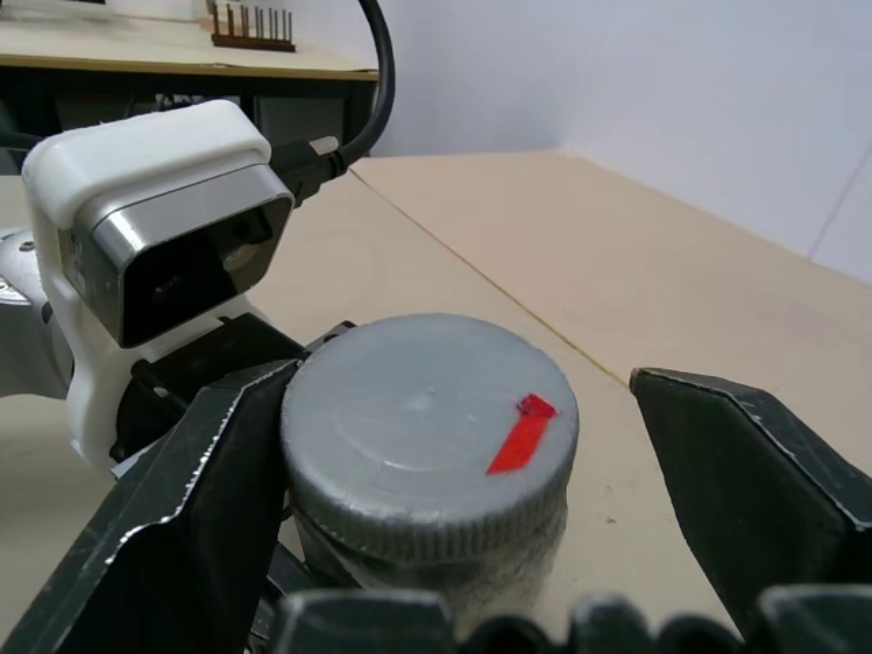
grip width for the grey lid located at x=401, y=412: 43 millimeters.
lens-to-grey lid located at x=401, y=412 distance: 82 millimeters.
